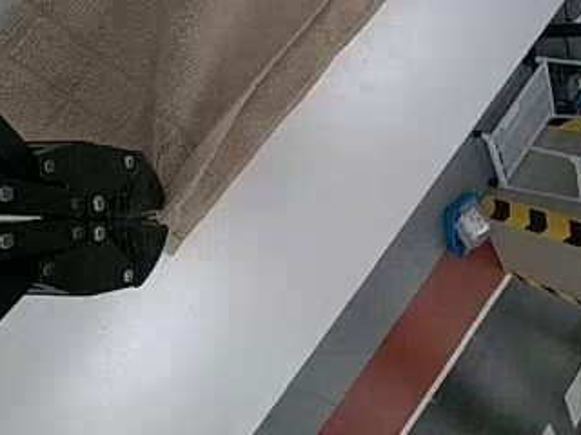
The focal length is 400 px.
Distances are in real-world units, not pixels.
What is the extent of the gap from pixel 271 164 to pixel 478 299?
262.7 cm

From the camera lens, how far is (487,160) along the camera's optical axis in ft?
6.83

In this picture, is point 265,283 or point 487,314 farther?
point 487,314

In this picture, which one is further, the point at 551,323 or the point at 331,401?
the point at 551,323

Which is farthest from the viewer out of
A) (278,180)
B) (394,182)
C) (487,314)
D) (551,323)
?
(551,323)

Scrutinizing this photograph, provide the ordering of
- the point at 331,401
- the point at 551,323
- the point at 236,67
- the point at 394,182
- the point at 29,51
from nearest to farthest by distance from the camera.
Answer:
the point at 29,51, the point at 236,67, the point at 394,182, the point at 331,401, the point at 551,323

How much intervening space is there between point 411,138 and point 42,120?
337mm

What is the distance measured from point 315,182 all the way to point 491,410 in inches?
155.14

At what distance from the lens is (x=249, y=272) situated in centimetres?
35.2

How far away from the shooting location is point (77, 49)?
0.747 ft

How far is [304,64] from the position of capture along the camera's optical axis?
29.9 centimetres

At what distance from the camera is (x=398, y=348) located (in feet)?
7.04

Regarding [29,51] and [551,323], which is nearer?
[29,51]

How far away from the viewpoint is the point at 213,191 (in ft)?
0.96

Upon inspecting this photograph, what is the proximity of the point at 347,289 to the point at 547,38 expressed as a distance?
229.1cm

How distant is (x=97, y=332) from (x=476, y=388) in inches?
135.01

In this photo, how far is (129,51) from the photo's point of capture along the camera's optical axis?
0.791 feet

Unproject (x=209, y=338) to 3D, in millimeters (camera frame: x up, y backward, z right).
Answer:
(-106, -348, -71)

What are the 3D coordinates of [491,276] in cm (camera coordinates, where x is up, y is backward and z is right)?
(-39.0, -256.2, 132.5)

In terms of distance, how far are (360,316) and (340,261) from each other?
59.60 inches

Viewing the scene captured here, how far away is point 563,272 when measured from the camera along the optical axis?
213.0cm

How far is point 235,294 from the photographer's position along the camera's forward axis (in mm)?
349

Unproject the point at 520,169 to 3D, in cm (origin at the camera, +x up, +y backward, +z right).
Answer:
(26.5, -213.0, 126.7)
